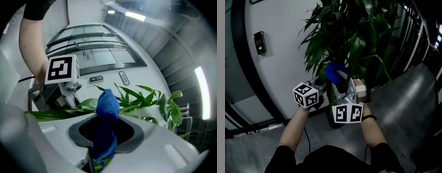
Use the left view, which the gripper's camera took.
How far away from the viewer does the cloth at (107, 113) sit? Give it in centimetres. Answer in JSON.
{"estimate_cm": 7.2}

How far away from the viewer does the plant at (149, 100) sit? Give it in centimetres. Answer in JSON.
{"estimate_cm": 22.6}

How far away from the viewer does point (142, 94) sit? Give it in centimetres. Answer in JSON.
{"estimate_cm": 79.2}

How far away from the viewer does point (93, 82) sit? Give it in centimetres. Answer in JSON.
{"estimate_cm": 70.0}

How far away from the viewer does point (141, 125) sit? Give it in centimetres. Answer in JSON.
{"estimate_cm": 5.4}

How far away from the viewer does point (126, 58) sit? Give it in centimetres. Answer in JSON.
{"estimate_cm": 116.2}

